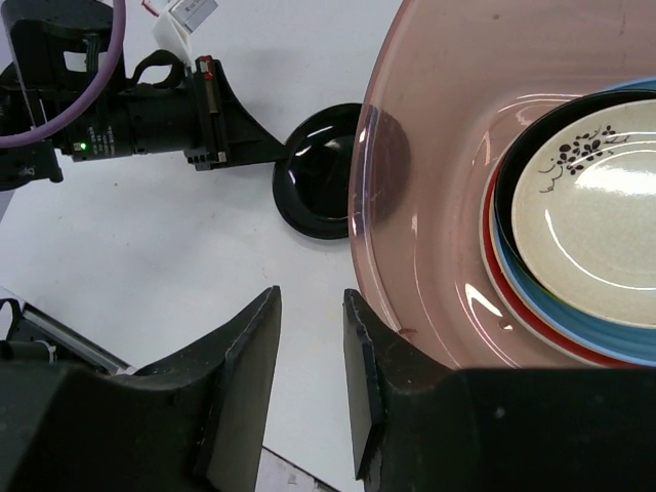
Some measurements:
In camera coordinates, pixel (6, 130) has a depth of 28.6 cm.
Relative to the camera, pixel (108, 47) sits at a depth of 28.3 cm.
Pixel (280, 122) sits 48.0 cm from the camera.
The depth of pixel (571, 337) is 25.9 cm.
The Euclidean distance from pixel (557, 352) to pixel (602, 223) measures 10.4 cm.
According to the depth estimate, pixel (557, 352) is 30.6 cm from the camera.
